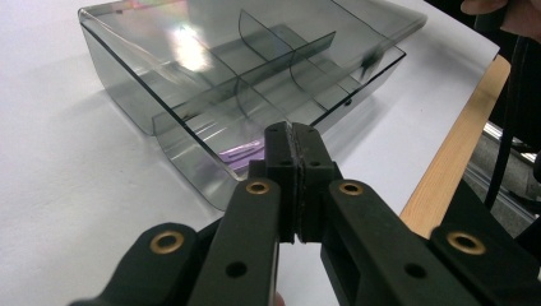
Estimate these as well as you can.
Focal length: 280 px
<question>What is the true 3D distance from pixel 95,216 to pixel 235,144? Roughly is fine.</question>
<answer>8 cm.</answer>
<question>What is the true 3D distance from pixel 236,137 to pixel 246,79? Roughly is fine.</question>
<answer>4 cm.</answer>
<question>What is the true 3D distance from pixel 309,84 to pixel 75,63? Roughly is fine.</question>
<answer>17 cm.</answer>
